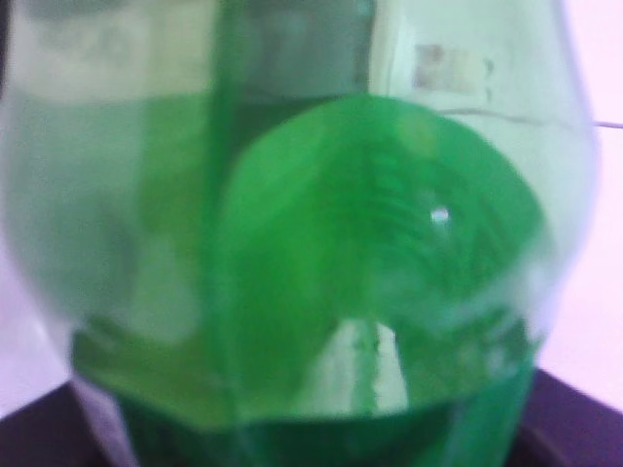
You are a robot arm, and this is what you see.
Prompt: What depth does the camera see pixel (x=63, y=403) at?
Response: Looks like 7.1 centimetres.

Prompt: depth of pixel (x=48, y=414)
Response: Depth: 6.7 centimetres.

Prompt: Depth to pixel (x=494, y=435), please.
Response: The depth is 6.1 centimetres.

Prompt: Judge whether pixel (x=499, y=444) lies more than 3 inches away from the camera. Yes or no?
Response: no

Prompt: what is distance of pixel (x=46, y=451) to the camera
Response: Close to 5.8 centimetres.

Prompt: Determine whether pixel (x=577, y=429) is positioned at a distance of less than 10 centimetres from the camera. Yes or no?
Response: yes

